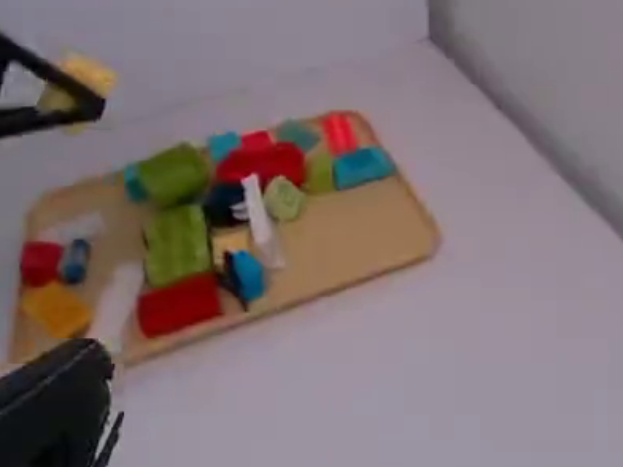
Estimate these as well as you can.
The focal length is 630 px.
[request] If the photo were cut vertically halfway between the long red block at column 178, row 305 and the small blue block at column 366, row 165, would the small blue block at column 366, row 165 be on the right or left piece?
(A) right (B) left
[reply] (A)
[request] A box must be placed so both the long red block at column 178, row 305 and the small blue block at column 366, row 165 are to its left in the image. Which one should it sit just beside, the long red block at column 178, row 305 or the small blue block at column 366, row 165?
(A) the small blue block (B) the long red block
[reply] (A)
